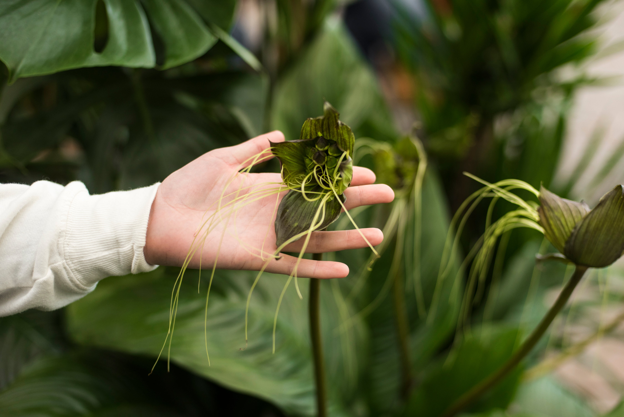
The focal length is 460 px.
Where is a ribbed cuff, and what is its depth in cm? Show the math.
Location: (106, 235)
Edges: (72, 280), (158, 182)
Size in the image = √((158 - 72)² + (280 - 182)²) = 130 px
Physical size ≈ 8.9 cm
Depth = focal length × physical size / size in the image = 460 × 8.9 / 130 = 31.5 cm
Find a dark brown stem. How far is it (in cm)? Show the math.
Location: (402, 334)
Edges: (397, 249), (406, 398)
Size in the image = √((406 - 397)² + (398 - 249)²) = 149 px
Physical size ≈ 15.3 cm
Depth = focal length × physical size / size in the image = 460 × 15.3 / 149 = 47.2 cm
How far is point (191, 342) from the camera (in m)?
0.397
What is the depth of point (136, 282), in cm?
43.7
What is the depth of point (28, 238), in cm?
30.1
